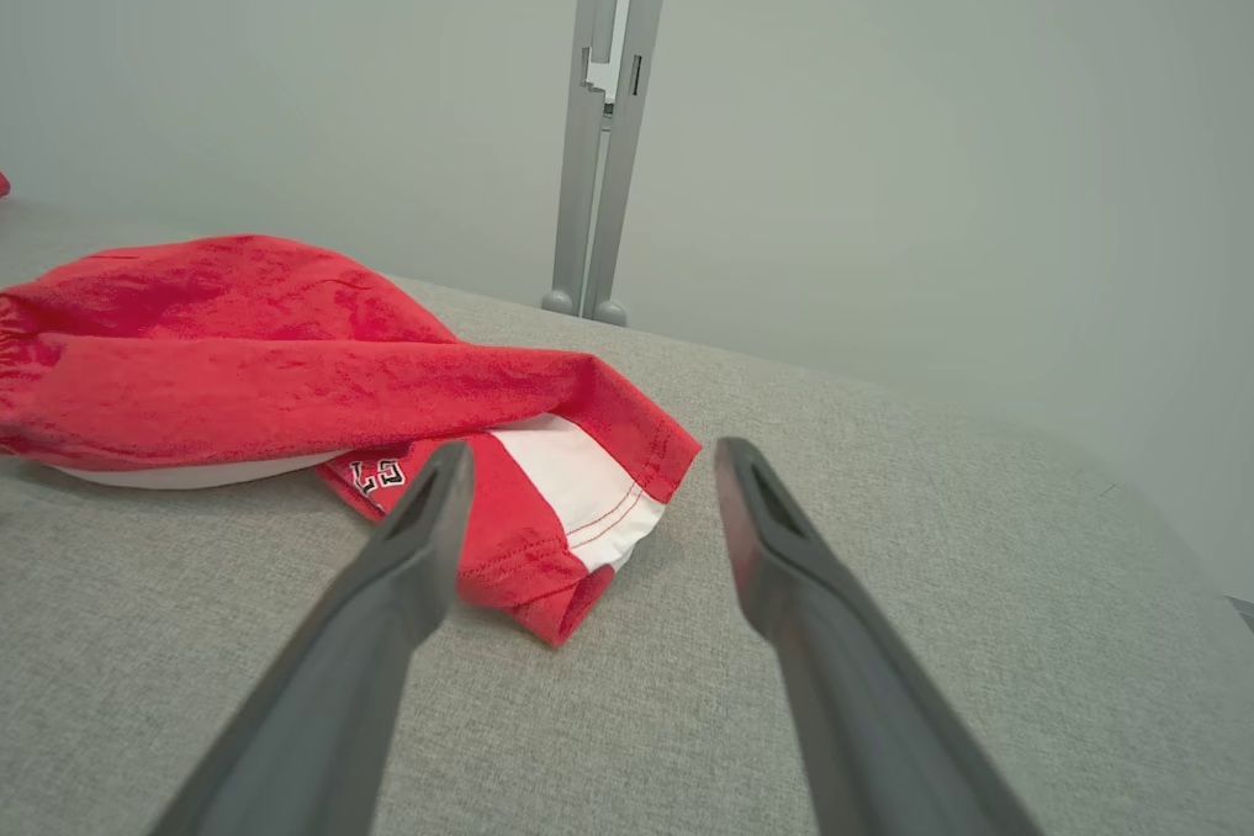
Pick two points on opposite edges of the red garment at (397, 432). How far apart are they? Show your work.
Physical size ≈ 28.9 cm
Edge pixels: (0, 295), (654, 521)
Size in pixels = √((654 − 0)² + (521 − 295)²) = 692 px
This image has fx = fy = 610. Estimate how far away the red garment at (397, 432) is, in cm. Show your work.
Depth = focal length × physical size / size in pixels = 610 × 28.9 / 692 = 25.5 cm
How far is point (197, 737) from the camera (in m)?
0.188
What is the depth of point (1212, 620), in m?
0.291
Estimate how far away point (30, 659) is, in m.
0.199
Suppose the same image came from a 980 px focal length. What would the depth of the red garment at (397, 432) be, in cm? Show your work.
Depth = focal length × physical size / size in pixels = 980 × 28.9 / 692 = 40.9 cm
